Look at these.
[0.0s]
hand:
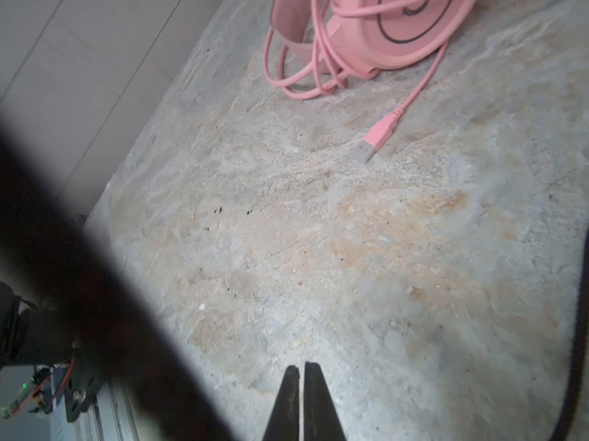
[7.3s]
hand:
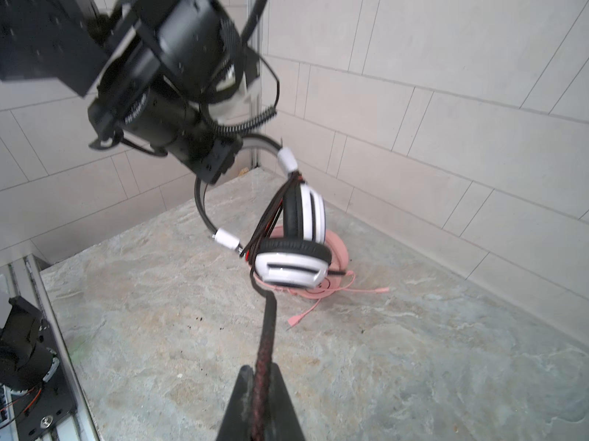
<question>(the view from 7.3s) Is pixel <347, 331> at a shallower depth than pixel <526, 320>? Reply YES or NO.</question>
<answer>YES</answer>
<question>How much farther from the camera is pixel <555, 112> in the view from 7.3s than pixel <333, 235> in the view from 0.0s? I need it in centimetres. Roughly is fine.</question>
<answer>27 centimeters</answer>
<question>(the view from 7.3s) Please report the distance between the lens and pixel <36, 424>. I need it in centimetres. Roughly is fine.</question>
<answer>around 30 centimeters</answer>
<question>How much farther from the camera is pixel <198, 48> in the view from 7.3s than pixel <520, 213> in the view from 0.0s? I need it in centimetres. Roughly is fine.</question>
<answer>5 centimeters</answer>
